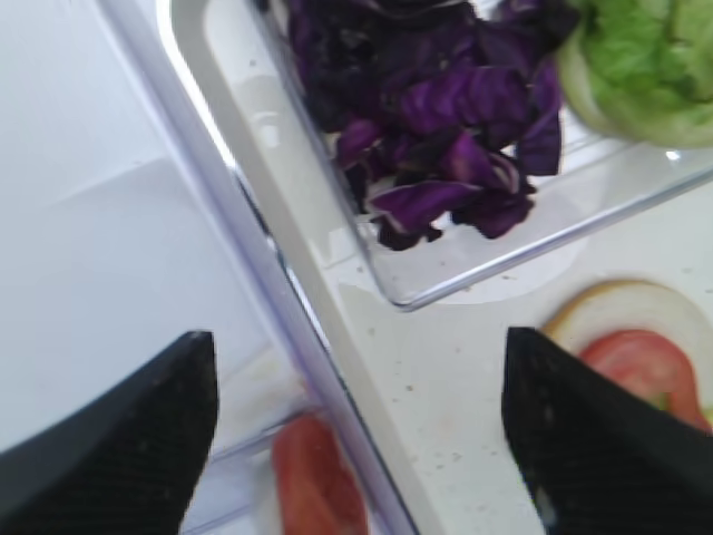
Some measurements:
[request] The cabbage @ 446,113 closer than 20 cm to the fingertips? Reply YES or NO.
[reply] YES
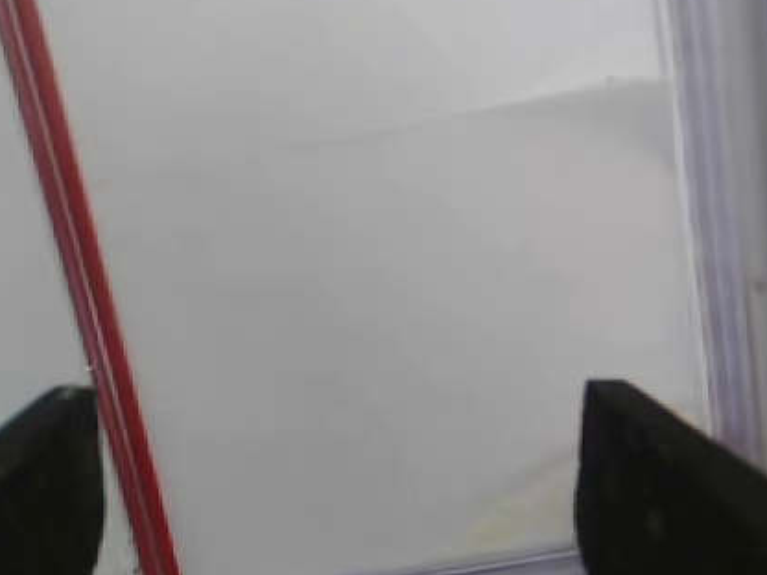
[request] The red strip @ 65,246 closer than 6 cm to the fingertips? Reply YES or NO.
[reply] NO
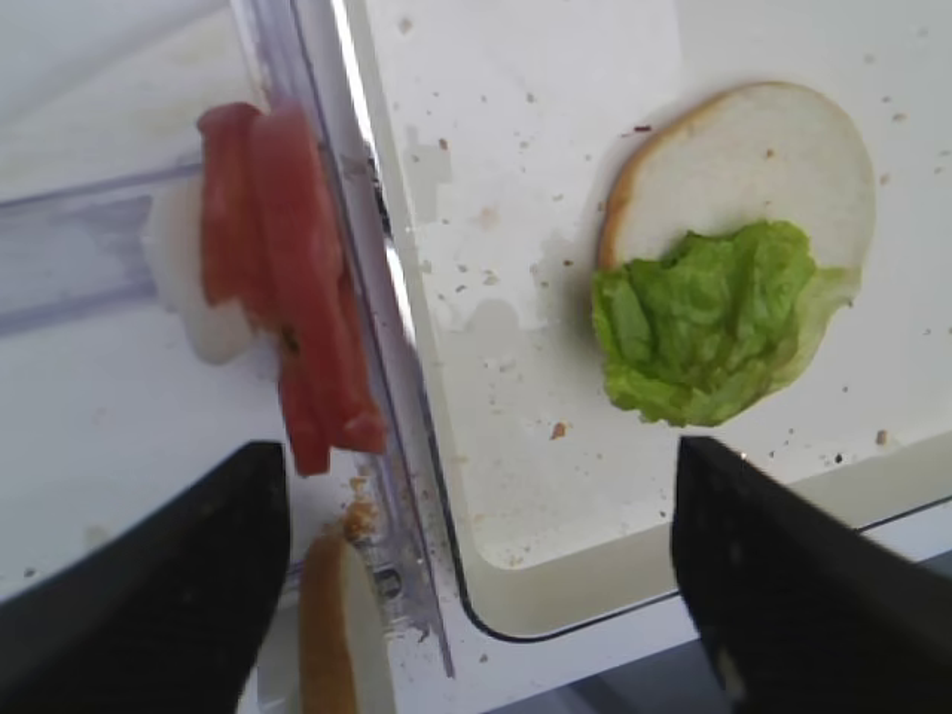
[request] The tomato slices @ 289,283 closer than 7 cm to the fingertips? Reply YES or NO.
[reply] YES
